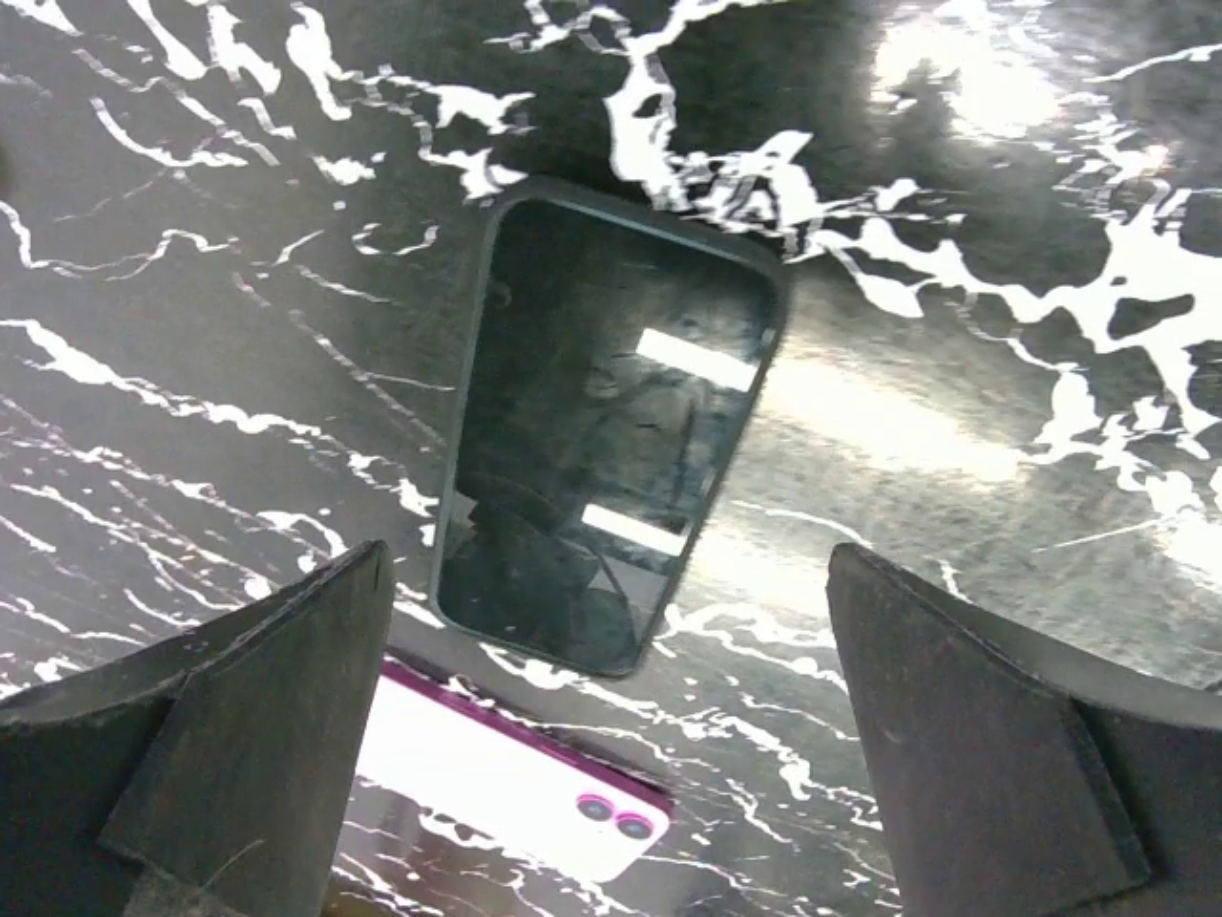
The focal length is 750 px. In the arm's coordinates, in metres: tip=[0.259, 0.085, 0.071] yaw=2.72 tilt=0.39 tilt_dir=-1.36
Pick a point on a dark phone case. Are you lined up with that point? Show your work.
Dark phone case: pixel (558, 191)
Where the gripper would land: (663, 427)
Error right in the image ≈ -0.024 m
Error up in the image ≈ 0.059 m
Image right, in the arm's axes = (cos(yaw), sin(yaw)) = (cos(2.72), sin(2.72)) = (-0.912, 0.409)
Image up, in the arm's axes = (-sin(yaw), cos(yaw)) = (-0.409, -0.912)
Move = error right · image right + error up · image up = -0.024 · (-0.912, 0.409) + 0.059 · (-0.409, -0.912) = (-0.002, -0.064) m
New position = tip + move = (0.259, 0.085) + (-0.002, -0.064) = (0.257, 0.021) m
Length of the move = √((-0.002)² + (-0.064)²) = 0.064 m
Lined up (within 0.02 m)? 0.064 ≥ 0.02, so no
